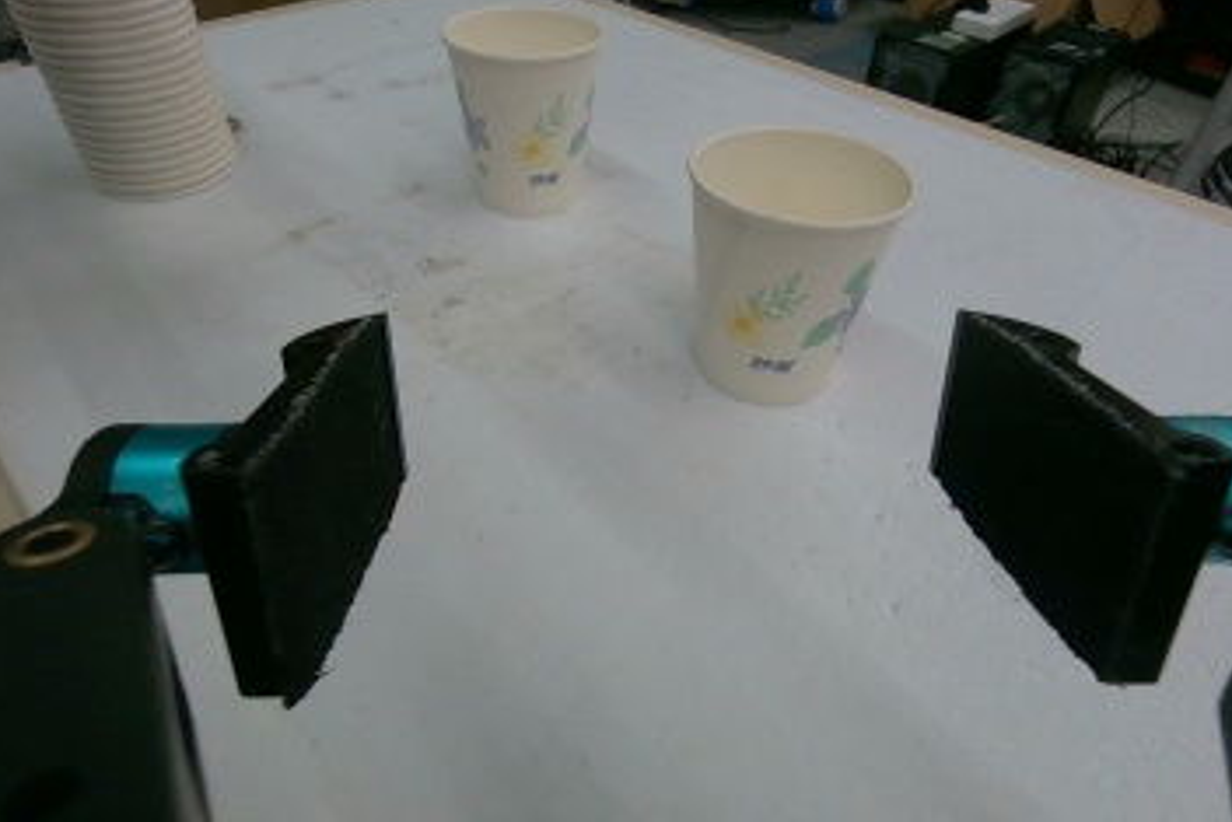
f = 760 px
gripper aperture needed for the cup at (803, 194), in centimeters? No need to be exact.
6
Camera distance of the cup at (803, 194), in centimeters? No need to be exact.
27
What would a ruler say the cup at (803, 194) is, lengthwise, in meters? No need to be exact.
0.10
